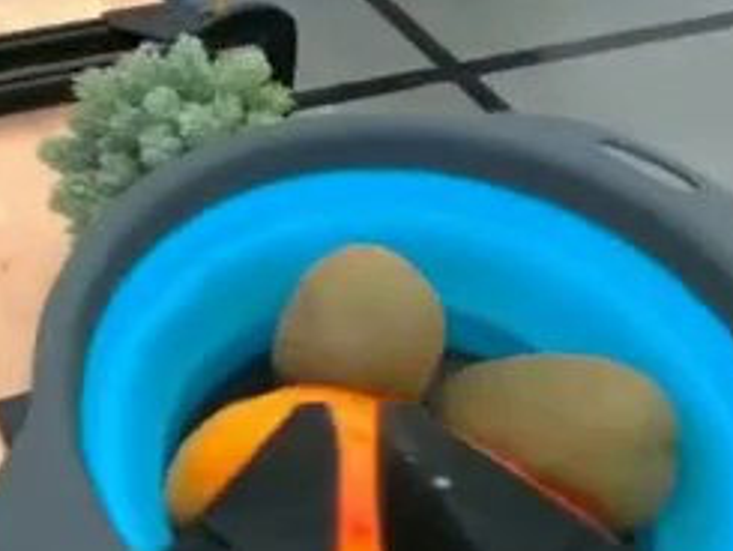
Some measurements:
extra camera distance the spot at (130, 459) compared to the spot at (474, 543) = 17.4 centimetres
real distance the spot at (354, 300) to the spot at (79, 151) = 24.8 centimetres
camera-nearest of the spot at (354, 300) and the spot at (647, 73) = the spot at (354, 300)
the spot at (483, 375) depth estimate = 28.4 centimetres
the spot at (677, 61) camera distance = 265.3 centimetres
